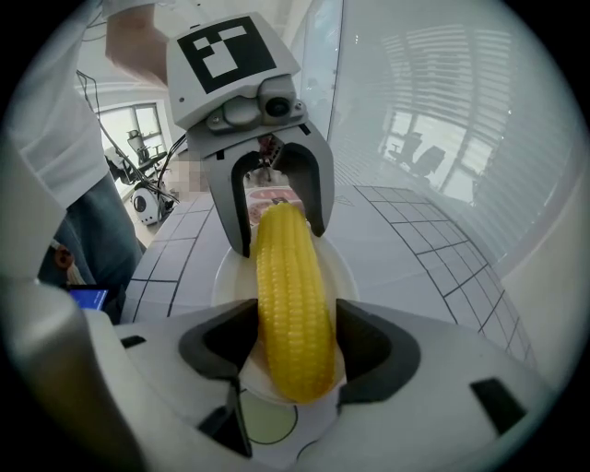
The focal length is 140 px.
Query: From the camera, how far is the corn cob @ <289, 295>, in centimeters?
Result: 8.2cm
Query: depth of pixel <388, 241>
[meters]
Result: 0.176m
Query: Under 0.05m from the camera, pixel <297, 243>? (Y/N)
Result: N
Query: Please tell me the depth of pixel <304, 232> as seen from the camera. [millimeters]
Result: 115mm
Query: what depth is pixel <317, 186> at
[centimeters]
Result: 12.4cm
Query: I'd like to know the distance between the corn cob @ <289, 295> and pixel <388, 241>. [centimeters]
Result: 16.8cm
